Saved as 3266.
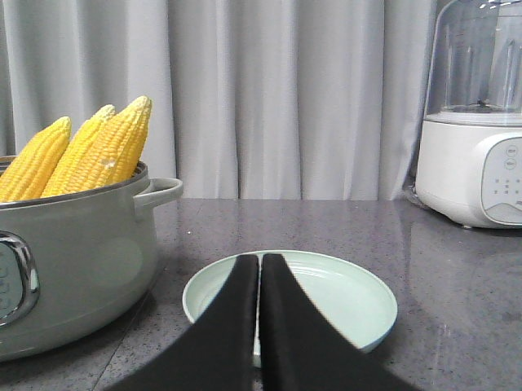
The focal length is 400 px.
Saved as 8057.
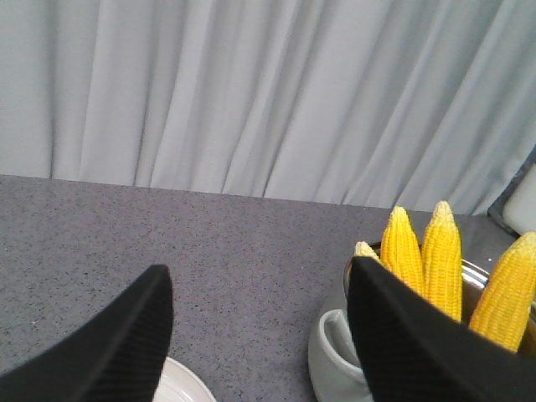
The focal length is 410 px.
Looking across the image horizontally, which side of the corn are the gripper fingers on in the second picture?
Left

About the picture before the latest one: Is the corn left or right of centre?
Left

